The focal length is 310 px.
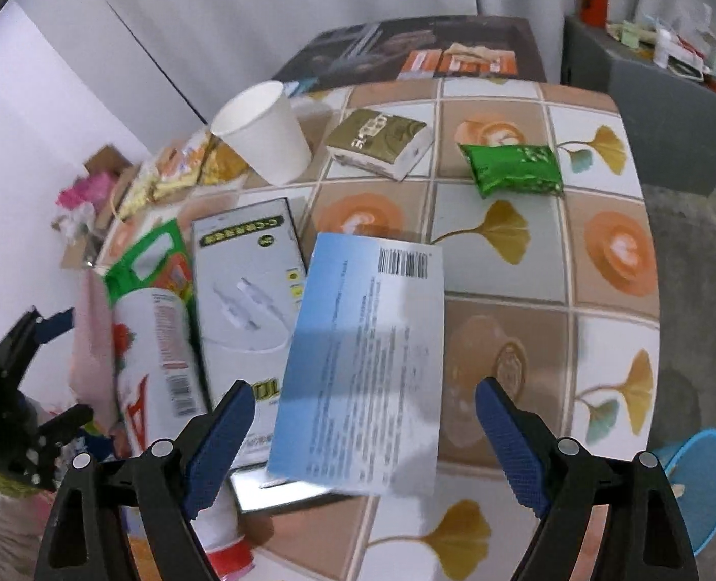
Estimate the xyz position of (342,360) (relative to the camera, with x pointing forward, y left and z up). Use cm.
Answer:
(13.8, 0.7, -3.1)

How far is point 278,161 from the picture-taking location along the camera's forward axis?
263mm

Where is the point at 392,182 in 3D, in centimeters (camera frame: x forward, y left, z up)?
(24.3, -2.8, 8.8)

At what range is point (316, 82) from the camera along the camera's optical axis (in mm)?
476

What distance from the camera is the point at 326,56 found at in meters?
0.531

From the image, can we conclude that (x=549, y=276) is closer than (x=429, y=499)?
No

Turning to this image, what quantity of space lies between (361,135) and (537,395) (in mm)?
230

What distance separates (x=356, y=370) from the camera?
0.444 feet

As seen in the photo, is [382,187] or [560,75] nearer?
[382,187]

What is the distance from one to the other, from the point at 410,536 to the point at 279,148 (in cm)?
30.5

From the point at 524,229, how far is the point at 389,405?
0.151 m

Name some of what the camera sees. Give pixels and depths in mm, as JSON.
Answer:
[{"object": "glossy tablecloth", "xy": [607, 252], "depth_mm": 164}, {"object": "smooth paper box", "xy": [363, 365], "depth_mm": 137}]

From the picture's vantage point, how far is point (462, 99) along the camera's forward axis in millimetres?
248

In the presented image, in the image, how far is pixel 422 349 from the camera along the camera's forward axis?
0.458 feet

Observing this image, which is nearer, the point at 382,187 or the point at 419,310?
the point at 419,310

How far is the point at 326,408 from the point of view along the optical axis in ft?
0.414

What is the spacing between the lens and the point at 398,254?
0.166m

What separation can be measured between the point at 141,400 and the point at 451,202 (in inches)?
9.84
